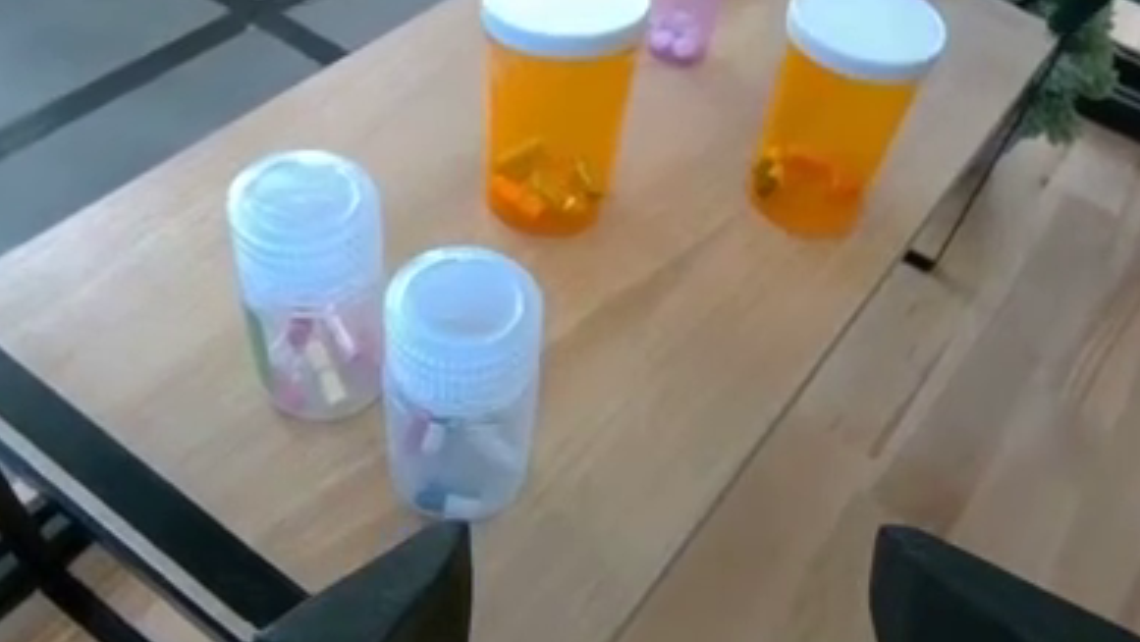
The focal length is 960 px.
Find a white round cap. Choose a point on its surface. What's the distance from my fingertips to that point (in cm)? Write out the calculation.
Where the fingertips would meet: pixel (693, 573), depth ≈ 11.0 cm
White round cap: pixel (561, 1), depth ≈ 25.1 cm
Forward = object depth − fingertip depth = 25.1 − 11.0 = 14.1 cm
Right of the fingertips ≈ -2.2 cm
Down from the fingertips ≈ -12.6 cm
Straight-line distance = √(forward² + right² + down²) = √(14.1² + (-2.2)² + (-12.6)²) = 19.0 cm
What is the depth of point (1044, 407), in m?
0.481
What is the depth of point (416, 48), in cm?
34.0
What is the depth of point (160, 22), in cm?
202.7
